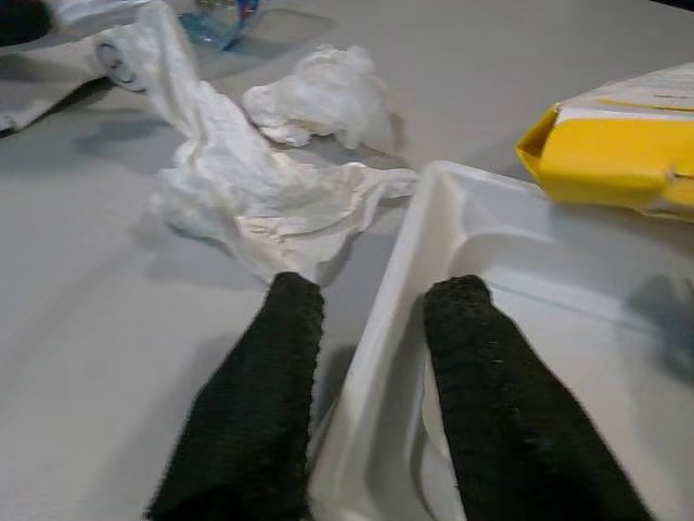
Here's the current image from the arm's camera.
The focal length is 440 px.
Estimate the camera's range to the point at <65, 34>. Measure in millimetres.
Answer:
169 millimetres
Estimate the camera's range to the point at <178, 325>. Measure in millimetres.
Answer:
125 millimetres
Estimate the camera's range to the white tray at <489, 254>. Measure in millimetres.
Answer:
144 millimetres
Estimate the camera's range to the point at <374, 432>. Measure in millimetres.
Answer:
95 millimetres
